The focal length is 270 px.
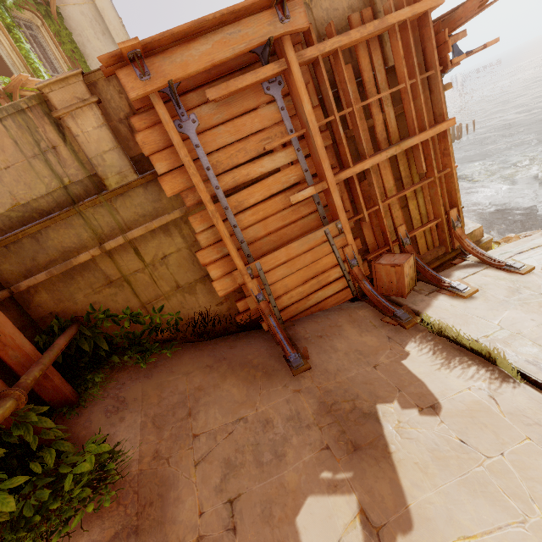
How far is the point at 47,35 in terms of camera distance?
11.7m

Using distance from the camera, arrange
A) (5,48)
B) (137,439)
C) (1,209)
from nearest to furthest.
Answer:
(137,439) < (1,209) < (5,48)

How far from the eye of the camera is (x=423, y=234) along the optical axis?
5.84 m

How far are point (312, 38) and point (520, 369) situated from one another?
5179 mm

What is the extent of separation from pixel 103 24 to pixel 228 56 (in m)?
14.9

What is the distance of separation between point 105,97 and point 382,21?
4358 mm

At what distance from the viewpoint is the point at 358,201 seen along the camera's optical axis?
16.5ft

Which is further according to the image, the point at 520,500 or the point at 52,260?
the point at 52,260

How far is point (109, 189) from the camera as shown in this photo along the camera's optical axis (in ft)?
13.6

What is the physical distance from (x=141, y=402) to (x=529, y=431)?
445cm

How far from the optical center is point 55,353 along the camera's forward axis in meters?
3.61

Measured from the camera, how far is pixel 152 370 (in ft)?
14.4

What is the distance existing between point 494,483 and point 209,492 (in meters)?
2.58

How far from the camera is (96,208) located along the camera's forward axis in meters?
4.18

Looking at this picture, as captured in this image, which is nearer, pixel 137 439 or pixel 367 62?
pixel 137 439

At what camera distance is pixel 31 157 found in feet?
12.8

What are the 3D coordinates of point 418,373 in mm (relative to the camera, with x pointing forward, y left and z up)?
(3340, -1821, -1268)

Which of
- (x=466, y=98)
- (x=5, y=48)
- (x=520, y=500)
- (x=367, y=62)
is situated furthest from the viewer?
(x=466, y=98)

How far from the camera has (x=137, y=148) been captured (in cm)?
419

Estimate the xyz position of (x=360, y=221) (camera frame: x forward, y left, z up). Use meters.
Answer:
(5.36, -1.77, 0.98)

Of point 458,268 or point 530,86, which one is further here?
point 530,86

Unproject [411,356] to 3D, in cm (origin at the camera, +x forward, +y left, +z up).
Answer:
(371, -192, -118)

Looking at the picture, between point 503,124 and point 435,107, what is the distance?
35236 mm
